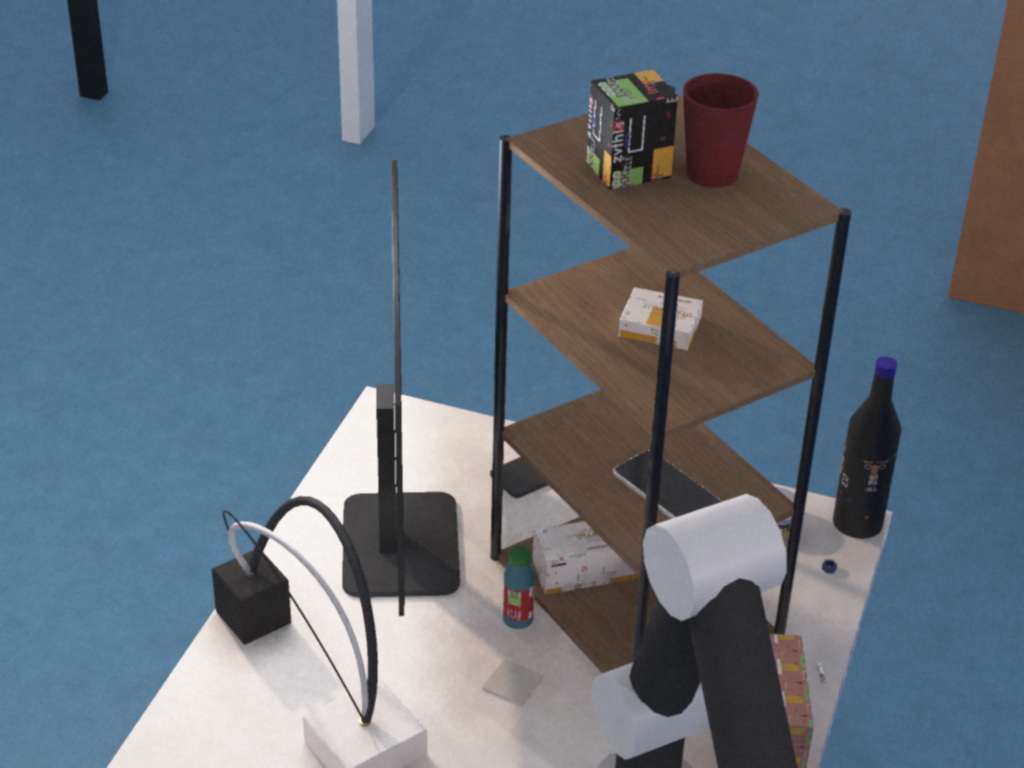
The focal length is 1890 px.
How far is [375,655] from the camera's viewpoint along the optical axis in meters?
2.425

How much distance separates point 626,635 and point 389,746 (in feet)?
1.318

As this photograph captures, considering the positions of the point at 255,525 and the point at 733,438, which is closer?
the point at 255,525

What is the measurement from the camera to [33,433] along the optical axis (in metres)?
4.425

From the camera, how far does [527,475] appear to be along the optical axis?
2902mm

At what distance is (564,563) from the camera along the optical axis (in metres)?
2.663

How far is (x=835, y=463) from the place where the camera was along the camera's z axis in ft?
14.460

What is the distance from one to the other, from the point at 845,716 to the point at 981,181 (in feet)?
5.221

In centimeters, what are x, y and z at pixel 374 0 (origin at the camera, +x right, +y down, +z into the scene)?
(-45.6, -127.1, 625.0)

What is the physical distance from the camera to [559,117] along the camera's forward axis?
5663 millimetres

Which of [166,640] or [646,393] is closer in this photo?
[646,393]

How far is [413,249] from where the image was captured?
507.9 cm

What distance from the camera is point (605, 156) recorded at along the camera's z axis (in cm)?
223.3

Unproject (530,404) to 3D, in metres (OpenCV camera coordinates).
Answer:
(0.045, 0.050, 4.557)

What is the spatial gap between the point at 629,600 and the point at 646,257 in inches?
27.78

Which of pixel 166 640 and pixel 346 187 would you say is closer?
pixel 166 640

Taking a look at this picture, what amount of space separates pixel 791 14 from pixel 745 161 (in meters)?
4.100
